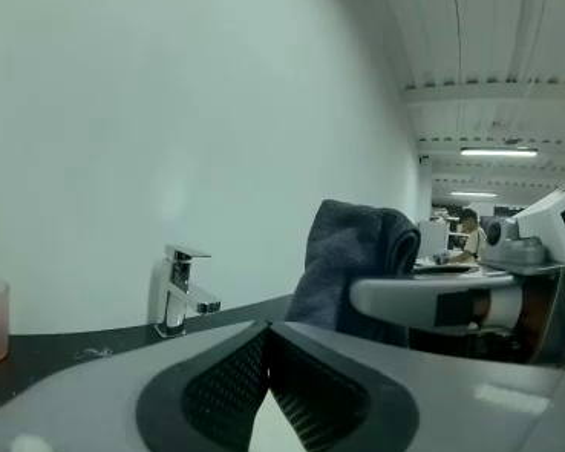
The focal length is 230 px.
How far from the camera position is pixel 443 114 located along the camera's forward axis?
8.528ft

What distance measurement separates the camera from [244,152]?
0.570 m

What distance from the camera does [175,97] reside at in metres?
0.396

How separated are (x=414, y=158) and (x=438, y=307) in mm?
3841

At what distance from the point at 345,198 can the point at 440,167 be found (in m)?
4.151

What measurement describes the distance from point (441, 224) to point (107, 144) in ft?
13.930

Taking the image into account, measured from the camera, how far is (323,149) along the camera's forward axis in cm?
91.3

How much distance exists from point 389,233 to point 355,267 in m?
0.032

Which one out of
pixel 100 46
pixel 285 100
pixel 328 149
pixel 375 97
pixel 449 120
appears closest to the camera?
pixel 100 46

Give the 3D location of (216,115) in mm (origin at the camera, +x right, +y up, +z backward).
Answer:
(-150, 256, -487)

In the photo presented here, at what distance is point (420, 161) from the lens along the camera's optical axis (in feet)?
12.898

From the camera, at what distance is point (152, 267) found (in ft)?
1.335

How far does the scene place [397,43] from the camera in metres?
1.658

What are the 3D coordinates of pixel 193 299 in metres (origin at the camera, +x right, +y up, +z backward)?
(-0.131, -0.112, -0.324)

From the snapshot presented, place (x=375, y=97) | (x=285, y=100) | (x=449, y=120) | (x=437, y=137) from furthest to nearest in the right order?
(x=437, y=137) → (x=449, y=120) → (x=375, y=97) → (x=285, y=100)

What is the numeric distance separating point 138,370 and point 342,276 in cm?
12.7

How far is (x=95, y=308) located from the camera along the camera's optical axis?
0.321 metres

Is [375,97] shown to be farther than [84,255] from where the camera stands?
Yes

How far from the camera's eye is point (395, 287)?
13.0 cm

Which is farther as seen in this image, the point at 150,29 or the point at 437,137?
the point at 437,137

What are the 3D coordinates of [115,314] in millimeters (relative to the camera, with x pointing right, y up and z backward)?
(-302, -169, -350)

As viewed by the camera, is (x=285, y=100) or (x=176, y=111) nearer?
(x=176, y=111)

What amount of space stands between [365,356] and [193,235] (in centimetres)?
46.0
